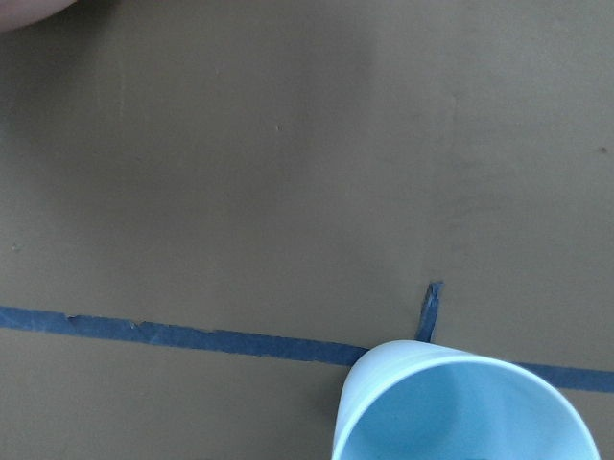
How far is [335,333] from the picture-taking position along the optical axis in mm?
203

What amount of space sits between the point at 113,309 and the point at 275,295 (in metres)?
0.07

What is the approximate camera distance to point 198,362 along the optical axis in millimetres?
203

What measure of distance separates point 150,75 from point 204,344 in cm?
12.8

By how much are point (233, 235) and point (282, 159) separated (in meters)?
0.04

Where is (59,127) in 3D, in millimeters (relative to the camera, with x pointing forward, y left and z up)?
(207, 115, 49)

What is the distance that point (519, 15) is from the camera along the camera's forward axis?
213 millimetres

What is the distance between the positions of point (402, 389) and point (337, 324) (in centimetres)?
4.1

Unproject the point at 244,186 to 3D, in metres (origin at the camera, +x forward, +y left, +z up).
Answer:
(0.207, 0.029, 0.021)

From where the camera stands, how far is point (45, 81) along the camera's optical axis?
0.684 ft

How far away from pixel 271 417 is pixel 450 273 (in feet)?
0.34

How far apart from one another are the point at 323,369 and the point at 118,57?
0.17 meters

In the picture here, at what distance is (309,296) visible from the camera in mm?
204

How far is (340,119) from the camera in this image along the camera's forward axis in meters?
0.21

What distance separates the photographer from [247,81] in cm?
20.9

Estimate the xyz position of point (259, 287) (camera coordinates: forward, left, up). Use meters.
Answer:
(0.204, 0.022, -0.025)

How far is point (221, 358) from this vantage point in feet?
0.67

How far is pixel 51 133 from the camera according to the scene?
20.7 cm
